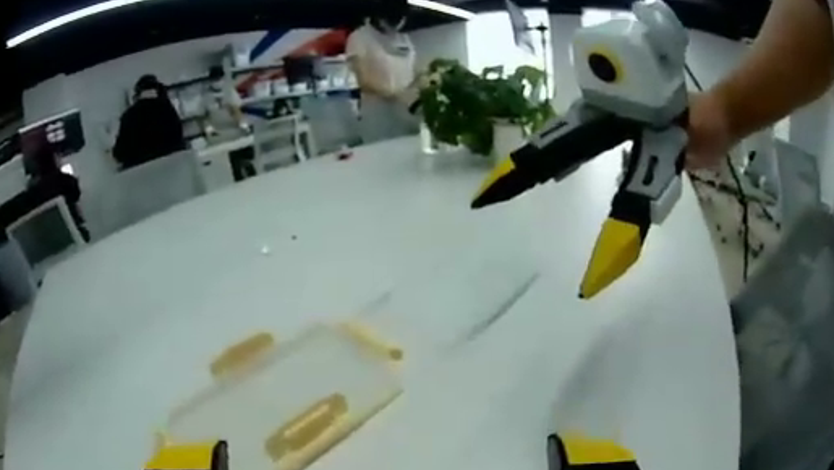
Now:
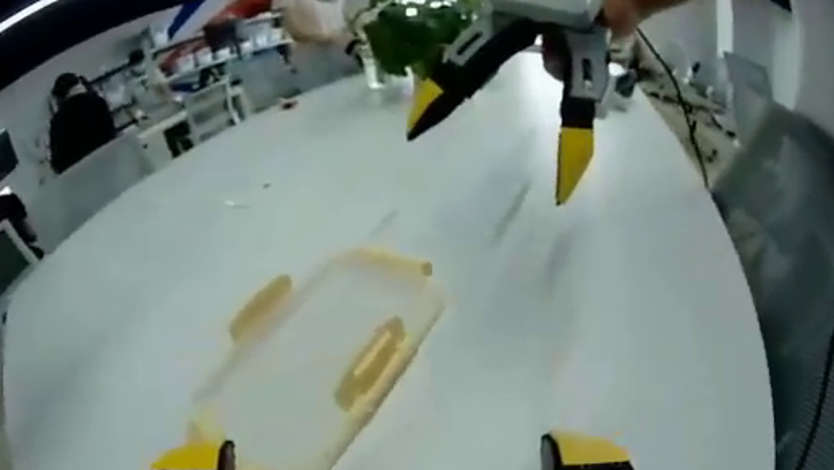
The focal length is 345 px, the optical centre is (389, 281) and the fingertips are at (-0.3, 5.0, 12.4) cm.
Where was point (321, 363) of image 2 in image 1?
[271, 413]
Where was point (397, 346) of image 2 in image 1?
[336, 418]
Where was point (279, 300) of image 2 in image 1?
[259, 352]
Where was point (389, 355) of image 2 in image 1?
[325, 425]
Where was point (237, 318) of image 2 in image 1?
[218, 359]
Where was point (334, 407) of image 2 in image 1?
[264, 455]
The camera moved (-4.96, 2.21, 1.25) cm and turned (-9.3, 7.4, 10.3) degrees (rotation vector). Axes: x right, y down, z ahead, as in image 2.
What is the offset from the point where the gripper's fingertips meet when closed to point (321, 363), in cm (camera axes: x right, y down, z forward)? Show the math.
In image 1: (271, 413)
Lens distortion: too large to triangulate
Depth by eye: about 21.1 cm
Right of the camera: about -4.3 cm
Down from the camera: about 5.2 cm
Offset = (right, down, depth) - fingertips = (-4.3, 5.2, 21.1) - (-0.3, 5.0, 12.4) = (-4.0, 0.2, 8.7) cm
If I closed now, would that point be between the fingertips? no
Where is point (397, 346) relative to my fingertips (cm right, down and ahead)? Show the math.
In image 1: (336, 418)
Lens distortion: small
Without the rotation = (336, 418) rotated by (9.3, -7.4, -10.3) degrees = (313, 370)
Disparity in x = 313 - 397 = -84 px
Pixels from centre = 313 - 389 = -76 px
Depth = (focal length * move right - pixels from centre * move ahead) / disparity = (345 * (-4.96) - (-76) * 1.25) / (-84) = (-1711.2 - (-95)) / (-84) = -1616.2 / (-84) = 19.2 cm
Right of the camera = (x - centre x) * depth / focal length = (397 - 389) * 19.2 / 345 = 0.4 cm
Down from the camera = (y - centre y) * depth / focal length = (346 - 281) * 19.2 / 345 = 3.6 cm
Offset = (right, down, depth) - fingertips = (0.4, 3.6, 19.2) - (-0.3, 5.0, 12.4) = (0.7, -1.4, 6.8) cm
If I closed now, would that point be between the fingertips? no
